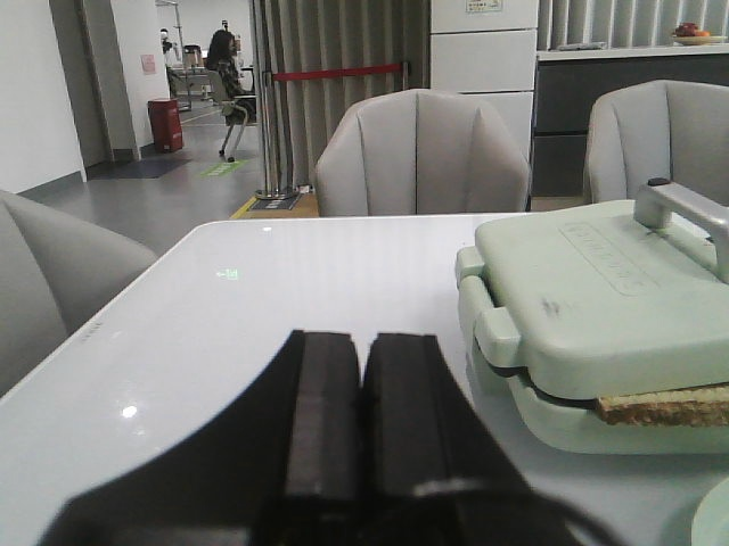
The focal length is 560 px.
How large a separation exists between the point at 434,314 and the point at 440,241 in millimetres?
232

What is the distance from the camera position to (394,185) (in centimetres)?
138.7

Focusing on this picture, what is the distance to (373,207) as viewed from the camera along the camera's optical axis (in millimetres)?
1379

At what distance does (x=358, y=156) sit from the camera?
1345 mm

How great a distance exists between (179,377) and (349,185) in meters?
0.88

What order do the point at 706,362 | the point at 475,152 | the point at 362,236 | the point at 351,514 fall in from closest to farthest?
the point at 351,514 < the point at 706,362 < the point at 362,236 < the point at 475,152

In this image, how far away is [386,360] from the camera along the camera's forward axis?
10.1 cm

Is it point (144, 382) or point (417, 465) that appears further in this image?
point (144, 382)

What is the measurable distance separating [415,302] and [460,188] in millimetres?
777

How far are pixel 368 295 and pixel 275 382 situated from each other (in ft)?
1.82

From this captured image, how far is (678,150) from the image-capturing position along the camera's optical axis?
134.0 cm

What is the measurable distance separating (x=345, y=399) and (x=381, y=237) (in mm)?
751

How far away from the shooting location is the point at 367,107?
135.7 cm

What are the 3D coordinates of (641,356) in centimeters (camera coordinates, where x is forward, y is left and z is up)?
(31.9, -15.7, -6.2)

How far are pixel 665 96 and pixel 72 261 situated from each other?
1318 mm

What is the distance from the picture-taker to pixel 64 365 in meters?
0.53

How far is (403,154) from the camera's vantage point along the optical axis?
138.4 centimetres

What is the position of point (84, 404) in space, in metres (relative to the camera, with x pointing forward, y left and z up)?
(0.465, 0.232, -0.130)

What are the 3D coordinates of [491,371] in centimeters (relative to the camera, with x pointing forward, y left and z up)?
(40.7, -9.2, -9.0)

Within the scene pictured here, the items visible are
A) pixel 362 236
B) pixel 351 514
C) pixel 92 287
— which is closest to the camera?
pixel 351 514

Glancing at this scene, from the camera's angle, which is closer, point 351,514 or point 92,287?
point 351,514

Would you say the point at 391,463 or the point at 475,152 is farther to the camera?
the point at 475,152

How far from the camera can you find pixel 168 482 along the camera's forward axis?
0.07 m
